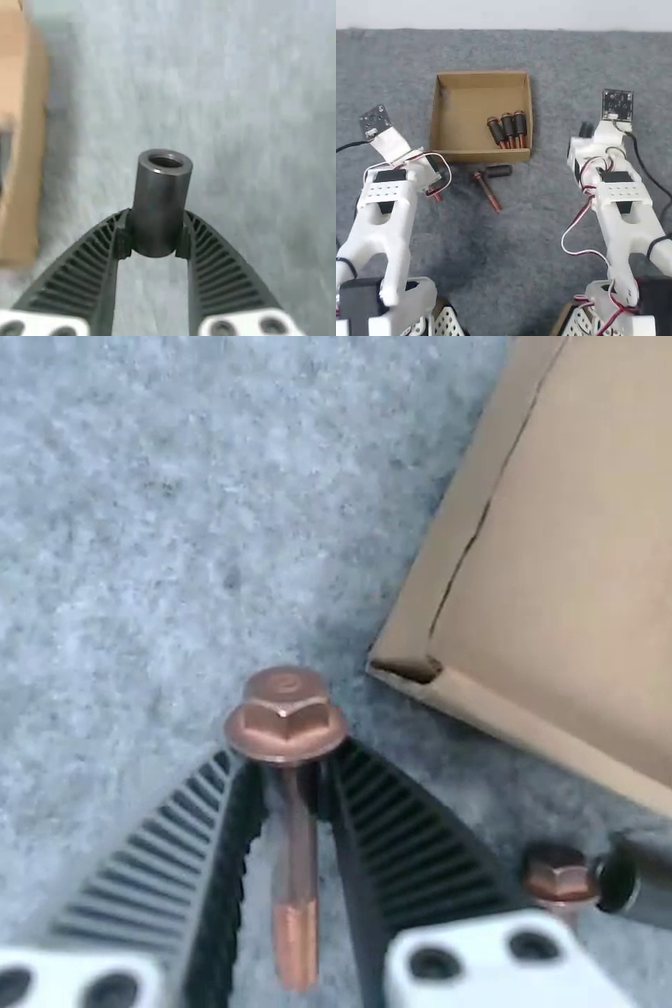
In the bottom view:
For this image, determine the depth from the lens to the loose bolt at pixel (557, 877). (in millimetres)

The depth is 152 millimetres.

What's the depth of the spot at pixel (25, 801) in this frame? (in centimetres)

Somewhere near 13.9 centimetres.

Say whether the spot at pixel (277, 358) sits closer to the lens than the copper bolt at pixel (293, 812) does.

nope

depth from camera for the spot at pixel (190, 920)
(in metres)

Maybe 0.081 metres.

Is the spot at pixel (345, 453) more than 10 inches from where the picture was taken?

nope

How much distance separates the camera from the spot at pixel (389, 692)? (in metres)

Somewhere near 0.156 metres.

